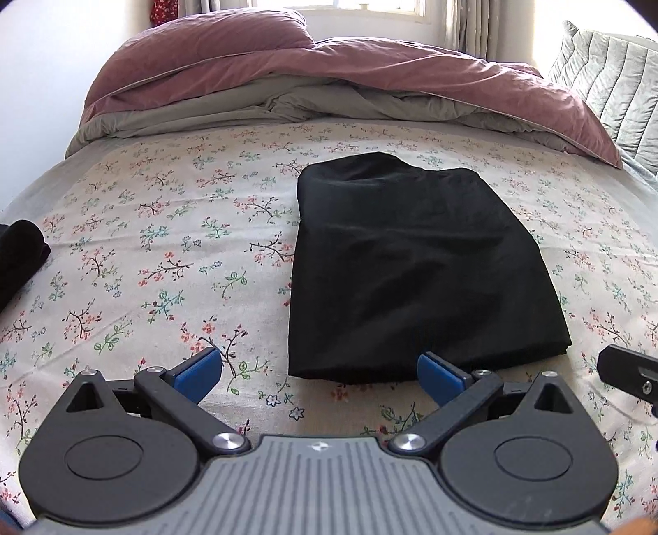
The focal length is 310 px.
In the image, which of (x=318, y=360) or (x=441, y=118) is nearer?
(x=318, y=360)

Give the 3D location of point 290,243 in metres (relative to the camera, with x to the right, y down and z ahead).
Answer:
(-0.029, -0.038, 0.306)

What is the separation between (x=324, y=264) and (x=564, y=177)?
60.6cm

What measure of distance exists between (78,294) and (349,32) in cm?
248.2

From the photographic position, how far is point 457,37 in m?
1.564

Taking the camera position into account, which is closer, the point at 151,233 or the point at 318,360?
the point at 318,360

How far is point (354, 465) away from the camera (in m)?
0.055

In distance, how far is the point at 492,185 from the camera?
40.8cm

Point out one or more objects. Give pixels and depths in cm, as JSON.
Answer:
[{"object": "floral bedsheet", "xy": [165, 231], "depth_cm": 32.7}]

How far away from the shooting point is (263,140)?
0.513 metres

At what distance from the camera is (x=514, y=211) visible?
357mm

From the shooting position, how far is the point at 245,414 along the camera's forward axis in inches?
7.24

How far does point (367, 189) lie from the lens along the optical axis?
13.30 inches

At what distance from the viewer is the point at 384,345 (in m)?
0.204

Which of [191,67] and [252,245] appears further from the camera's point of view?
[191,67]

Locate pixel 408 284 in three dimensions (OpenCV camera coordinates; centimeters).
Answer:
(7.4, 0.3, 24.8)

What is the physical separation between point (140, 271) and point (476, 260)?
0.338 m

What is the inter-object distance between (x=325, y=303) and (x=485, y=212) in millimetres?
228
